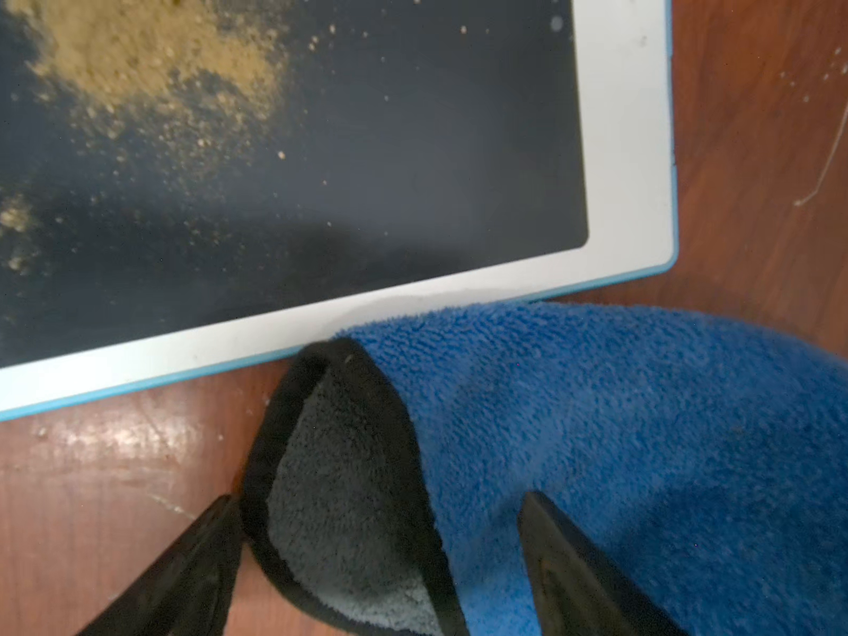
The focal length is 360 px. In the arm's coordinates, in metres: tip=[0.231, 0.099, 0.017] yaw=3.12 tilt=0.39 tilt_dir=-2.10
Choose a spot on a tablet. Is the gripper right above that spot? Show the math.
Tablet: pixel (211, 182)
Where the gripper would land: (390, 516)
Error right in the picture ≈ -0.042 m
Error up in the picture ≈ 0.080 m
Picture right, in the arm's axes = (cos(yaw), sin(yaw)) = (cos(3.12), sin(3.12)) = (-1.000, 0.022)
Picture up, in the arm's axes = (-sin(yaw), cos(yaw)) = (-0.022, -1.000)
Move = error right * picture right + error up * picture up = -0.042 * (-1.000, 0.022) + 0.080 * (-0.022, -1.000) = (0.040, -0.081) m
Goal = tip + move = (0.231, 0.099) + (0.040, -0.081) = (0.271, 0.018) m
Length of the move = sqrt(0.040^2 + (-0.081)^2) = 0.090 m
Lined up (within 0.02 m)? 0.090 >= 0.02, so no
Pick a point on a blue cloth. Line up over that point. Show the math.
Blue cloth: pixel (713, 447)
Where the gripper would land: (390, 516)
Error right in the picture ≈ 0.090 m
Error up in the picture ≈ 0.016 m
Picture right, in the arm's axes = (cos(yaw), sin(yaw)) = (cos(3.12), sin(3.12)) = (-1.000, 0.022)
Picture up, in the arm's axes = (-sin(yaw), cos(yaw)) = (-0.022, -1.000)
Move = error right * picture right + error up * picture up = 0.090 * (-1.000, 0.022) + 0.016 * (-0.022, -1.000) = (-0.090, -0.014) m
Goal = tip + move = (0.231, 0.099) + (-0.090, -0.014) = (0.141, 0.085) m
Length of the move = sqrt((-0.090)^2 + (-0.014)^2) = 0.091 m
Already lined up (within 0.02 m)? 0.091 >= 0.02, so no
